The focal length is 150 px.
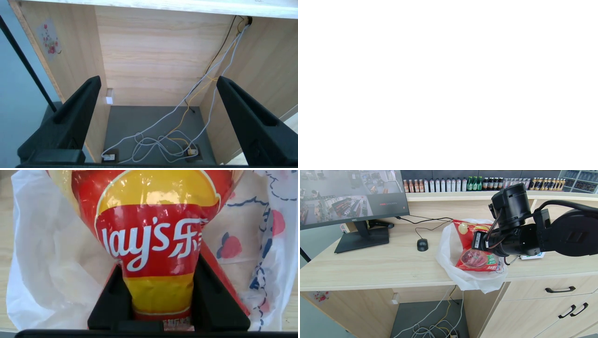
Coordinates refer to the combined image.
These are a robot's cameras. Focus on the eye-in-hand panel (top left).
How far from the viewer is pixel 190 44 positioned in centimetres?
85.2

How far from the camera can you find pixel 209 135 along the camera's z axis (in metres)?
1.088

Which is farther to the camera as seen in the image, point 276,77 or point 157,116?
point 157,116

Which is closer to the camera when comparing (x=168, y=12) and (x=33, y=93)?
(x=168, y=12)

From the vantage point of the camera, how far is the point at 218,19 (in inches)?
30.16

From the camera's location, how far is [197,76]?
3.354ft

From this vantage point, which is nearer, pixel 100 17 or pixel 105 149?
pixel 100 17

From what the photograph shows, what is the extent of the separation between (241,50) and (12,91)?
1.682 m

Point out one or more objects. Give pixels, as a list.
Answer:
- floor cables (157, 142)

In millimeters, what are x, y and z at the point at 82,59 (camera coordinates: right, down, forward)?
(-236, -104, 559)

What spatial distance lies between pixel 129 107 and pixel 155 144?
325 millimetres

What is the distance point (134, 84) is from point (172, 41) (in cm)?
37.6

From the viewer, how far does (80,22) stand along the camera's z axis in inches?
21.36

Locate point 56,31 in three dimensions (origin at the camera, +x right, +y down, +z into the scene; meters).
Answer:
(-0.225, -0.140, 0.385)

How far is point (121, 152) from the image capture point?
993 millimetres

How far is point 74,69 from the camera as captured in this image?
495mm

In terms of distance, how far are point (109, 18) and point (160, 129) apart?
761mm

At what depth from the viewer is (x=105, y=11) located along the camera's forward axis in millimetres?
702
